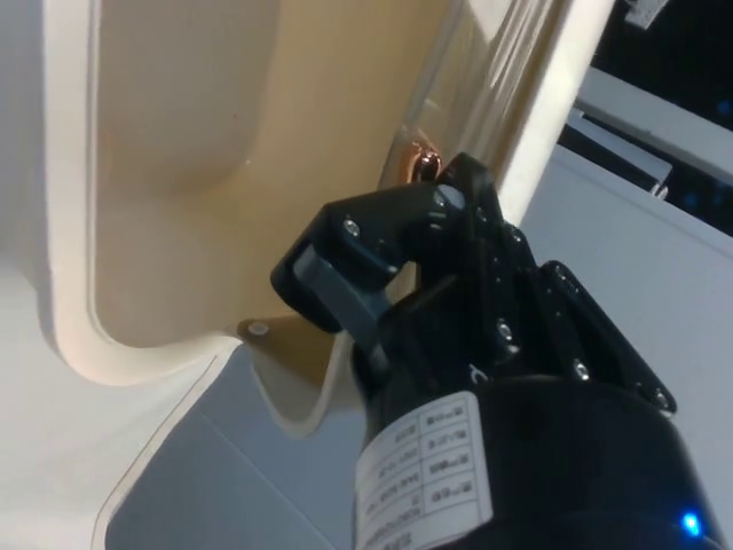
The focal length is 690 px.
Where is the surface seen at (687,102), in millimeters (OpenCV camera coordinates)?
(822, -477, 1813)

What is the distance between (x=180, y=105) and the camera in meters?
0.480

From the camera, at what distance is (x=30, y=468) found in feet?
1.884

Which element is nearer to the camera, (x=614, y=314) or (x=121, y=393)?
(x=121, y=393)

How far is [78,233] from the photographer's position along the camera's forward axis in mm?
299

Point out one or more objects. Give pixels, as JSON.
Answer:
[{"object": "knob", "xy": [425, 164]}]

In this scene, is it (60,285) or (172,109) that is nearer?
(60,285)

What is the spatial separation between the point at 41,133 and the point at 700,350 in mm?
1156

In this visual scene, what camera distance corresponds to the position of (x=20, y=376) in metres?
0.511

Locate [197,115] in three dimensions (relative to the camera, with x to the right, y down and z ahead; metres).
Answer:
(-0.121, -0.122, 0.496)

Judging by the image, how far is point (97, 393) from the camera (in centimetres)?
58.3

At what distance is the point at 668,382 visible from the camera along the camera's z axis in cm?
119.5

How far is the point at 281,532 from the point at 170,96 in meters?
1.092

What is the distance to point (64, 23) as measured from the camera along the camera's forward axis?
245 millimetres

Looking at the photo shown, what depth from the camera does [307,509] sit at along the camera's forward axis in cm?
136.2

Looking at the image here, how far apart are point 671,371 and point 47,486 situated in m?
0.988

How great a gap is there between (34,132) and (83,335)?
10.8 centimetres

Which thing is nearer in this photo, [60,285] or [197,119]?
[60,285]
